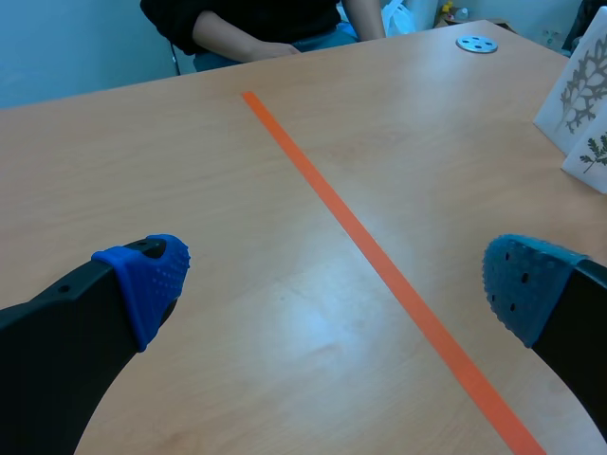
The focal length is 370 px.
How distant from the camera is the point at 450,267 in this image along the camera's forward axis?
0.345m

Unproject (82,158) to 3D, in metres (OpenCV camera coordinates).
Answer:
(-0.259, -0.089, 0.428)

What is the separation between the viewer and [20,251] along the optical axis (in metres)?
0.342

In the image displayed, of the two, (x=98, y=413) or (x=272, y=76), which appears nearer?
(x=98, y=413)

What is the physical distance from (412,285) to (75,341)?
0.967 feet

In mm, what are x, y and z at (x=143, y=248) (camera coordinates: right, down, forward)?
(-40, 3, 92)

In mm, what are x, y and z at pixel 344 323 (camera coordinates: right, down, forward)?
(31, 73, 305)

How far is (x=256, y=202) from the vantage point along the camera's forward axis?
39.2cm

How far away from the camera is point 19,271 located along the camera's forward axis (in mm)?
328

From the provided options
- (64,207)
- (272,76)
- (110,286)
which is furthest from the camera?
(272,76)

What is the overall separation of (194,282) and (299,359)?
0.114 m

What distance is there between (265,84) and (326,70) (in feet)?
0.341

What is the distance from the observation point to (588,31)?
437 millimetres

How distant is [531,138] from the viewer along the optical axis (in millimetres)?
479

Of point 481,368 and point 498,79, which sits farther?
point 498,79

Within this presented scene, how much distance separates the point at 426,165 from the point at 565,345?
380 millimetres

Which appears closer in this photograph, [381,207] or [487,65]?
[381,207]

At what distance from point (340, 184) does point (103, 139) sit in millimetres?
294

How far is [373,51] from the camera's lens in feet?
2.048

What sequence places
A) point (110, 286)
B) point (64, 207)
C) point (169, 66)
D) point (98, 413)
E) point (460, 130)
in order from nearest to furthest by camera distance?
point (110, 286), point (98, 413), point (64, 207), point (460, 130), point (169, 66)

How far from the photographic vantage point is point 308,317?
30.8 centimetres

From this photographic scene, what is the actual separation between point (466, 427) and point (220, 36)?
32.94 inches

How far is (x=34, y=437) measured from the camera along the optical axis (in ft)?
0.207
